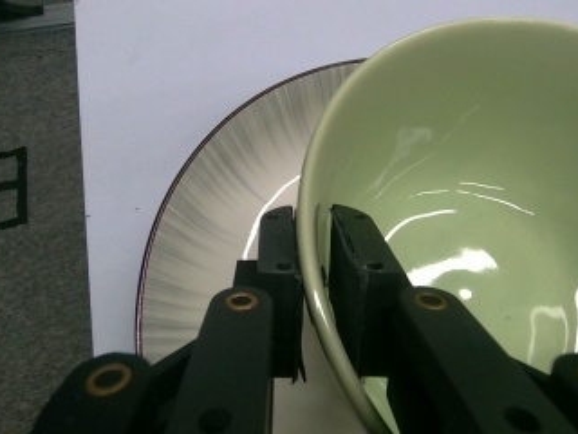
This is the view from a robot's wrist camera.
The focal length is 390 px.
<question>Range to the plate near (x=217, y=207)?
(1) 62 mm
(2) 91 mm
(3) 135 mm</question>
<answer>3</answer>
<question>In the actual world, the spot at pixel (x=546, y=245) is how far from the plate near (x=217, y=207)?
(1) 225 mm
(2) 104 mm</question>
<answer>2</answer>
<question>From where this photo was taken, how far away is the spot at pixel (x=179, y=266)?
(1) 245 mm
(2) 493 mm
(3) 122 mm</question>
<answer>3</answer>
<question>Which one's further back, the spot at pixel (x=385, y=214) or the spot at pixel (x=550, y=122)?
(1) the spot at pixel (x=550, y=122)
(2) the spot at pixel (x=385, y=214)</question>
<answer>2</answer>
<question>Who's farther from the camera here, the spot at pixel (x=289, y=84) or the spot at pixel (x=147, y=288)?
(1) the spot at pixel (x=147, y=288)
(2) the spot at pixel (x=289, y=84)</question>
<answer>2</answer>
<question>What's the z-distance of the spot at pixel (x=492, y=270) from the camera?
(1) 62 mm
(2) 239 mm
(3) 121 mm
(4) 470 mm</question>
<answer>3</answer>
